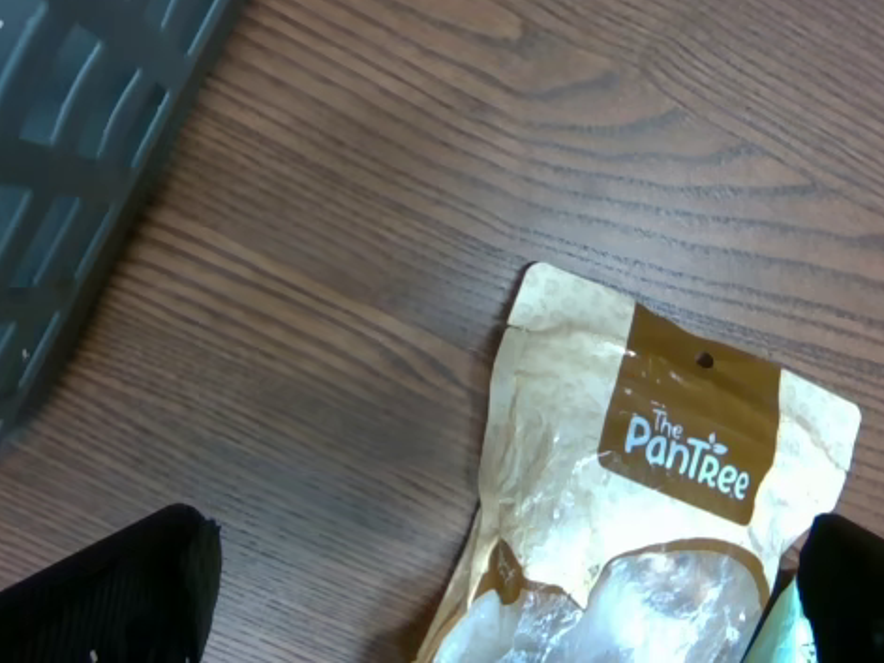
How deep is the tan pouch at <669, 449> relative to the fingertips, in the gripper's pointing direction (inches)? Digits only.
4.1
left or right for the tan pouch at <669, 449>
right
